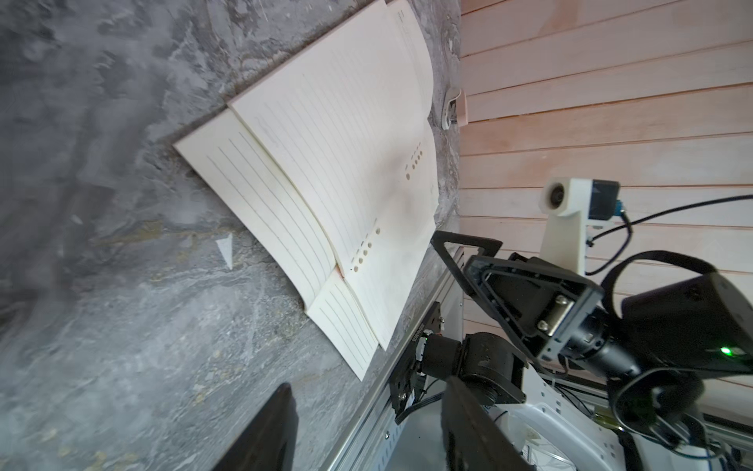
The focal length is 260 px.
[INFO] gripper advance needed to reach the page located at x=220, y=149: 3.4 in.
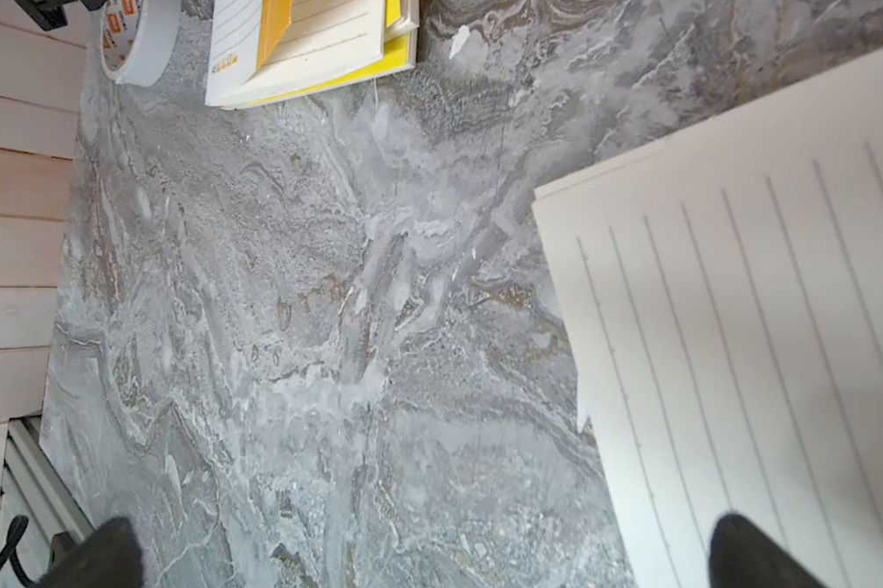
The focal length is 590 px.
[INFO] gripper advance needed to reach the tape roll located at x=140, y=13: 14.5 in.
